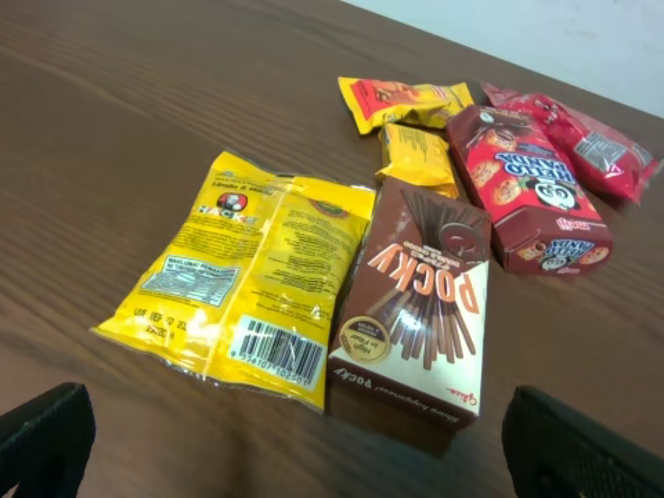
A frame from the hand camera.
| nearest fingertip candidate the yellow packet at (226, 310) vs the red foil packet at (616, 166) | The yellow packet |
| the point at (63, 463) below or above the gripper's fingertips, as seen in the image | Below |
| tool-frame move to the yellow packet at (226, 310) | 1.3 inches left, 1.9 inches down and 4.3 inches forward |
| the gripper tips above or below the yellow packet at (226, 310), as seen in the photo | Below |
